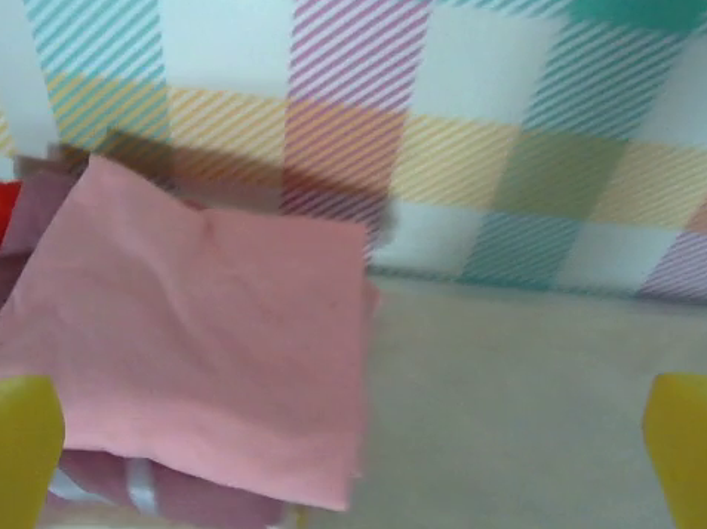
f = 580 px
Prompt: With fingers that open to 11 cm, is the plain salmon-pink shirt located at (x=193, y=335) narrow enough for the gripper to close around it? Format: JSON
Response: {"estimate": false}

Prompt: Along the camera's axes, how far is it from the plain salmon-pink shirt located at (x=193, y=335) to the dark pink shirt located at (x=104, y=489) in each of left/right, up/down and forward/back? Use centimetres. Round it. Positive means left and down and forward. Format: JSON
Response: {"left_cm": 4, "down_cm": 7, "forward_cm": -4}

